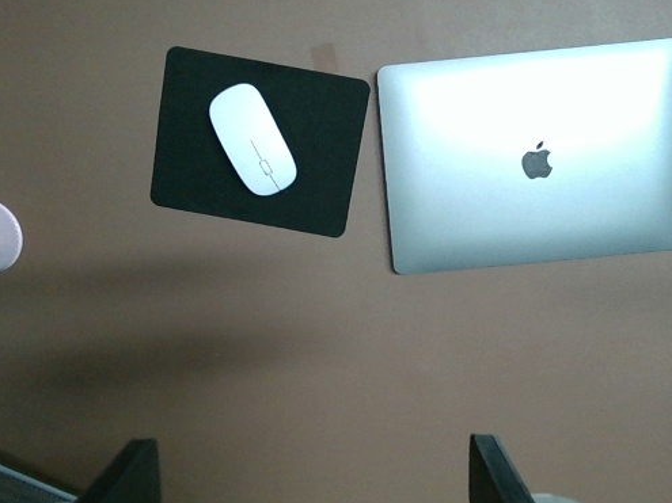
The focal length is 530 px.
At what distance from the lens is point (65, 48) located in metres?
0.532

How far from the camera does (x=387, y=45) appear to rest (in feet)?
1.699

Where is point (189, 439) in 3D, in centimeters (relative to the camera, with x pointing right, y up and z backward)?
(-16.8, -21.6, -60.5)

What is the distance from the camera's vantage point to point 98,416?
605 millimetres

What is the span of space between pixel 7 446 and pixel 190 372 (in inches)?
9.46

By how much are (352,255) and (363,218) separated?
4.1 centimetres

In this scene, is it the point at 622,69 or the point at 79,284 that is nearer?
the point at 622,69

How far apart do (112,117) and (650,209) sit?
1.847ft

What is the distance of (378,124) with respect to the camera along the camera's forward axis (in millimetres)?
532

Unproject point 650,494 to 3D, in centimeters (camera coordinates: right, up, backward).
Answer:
(36.4, -28.1, -59.4)

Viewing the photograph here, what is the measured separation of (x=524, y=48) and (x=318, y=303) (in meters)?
0.334

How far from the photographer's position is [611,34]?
506 millimetres

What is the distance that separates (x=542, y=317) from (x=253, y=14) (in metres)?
0.434

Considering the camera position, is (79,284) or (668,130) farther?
(79,284)

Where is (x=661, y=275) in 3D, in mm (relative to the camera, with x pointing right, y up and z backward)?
(347, -26, -547)

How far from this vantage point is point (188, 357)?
0.587 meters

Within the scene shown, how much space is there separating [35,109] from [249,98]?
225 millimetres

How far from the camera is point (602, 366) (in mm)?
569

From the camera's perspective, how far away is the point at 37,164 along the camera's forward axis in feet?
1.821

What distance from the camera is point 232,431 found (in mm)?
601

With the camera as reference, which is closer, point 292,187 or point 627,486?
point 292,187
